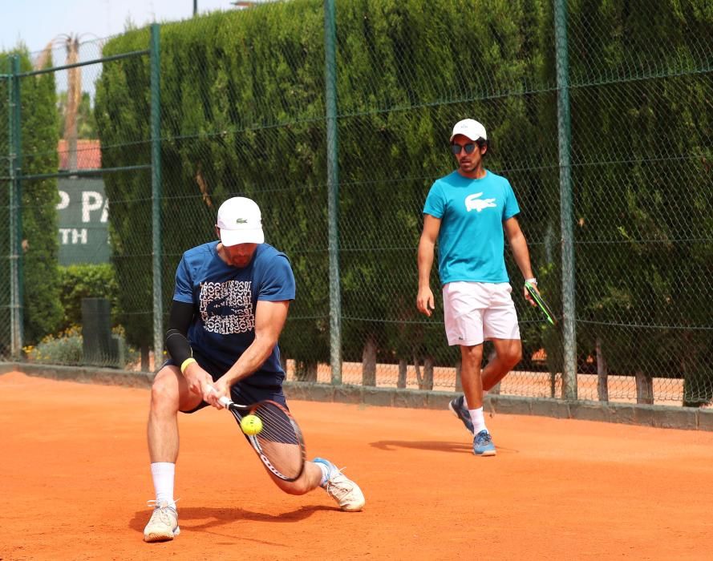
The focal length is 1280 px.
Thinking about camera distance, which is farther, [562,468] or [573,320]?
[573,320]

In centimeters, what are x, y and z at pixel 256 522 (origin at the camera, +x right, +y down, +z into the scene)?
(-49, 117, 623)

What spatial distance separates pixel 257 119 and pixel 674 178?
497 centimetres

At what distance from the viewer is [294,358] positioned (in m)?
13.2

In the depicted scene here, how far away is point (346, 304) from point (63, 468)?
4.77 metres

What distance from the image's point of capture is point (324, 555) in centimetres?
539

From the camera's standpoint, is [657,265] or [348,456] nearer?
[348,456]

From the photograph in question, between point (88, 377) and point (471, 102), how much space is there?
5923 mm

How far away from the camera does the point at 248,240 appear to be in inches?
235

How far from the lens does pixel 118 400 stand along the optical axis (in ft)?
42.1

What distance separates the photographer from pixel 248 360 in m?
6.02

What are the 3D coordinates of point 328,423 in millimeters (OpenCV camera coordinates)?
(-232, 1181, 10602)

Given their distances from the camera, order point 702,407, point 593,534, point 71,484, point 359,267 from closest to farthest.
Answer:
point 593,534 → point 71,484 → point 702,407 → point 359,267

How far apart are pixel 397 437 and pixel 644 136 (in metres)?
3.07

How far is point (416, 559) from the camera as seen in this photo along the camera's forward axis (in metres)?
5.28

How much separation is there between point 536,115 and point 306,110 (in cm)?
284

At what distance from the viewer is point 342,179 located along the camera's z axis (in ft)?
41.0

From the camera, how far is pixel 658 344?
402 inches

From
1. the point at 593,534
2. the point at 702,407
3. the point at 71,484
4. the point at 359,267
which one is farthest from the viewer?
the point at 359,267

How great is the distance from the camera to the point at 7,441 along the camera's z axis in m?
9.62

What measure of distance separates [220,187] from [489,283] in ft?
18.4

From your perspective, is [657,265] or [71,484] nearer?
[71,484]

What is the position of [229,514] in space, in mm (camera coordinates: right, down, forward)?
(-638, 1176, 6465)
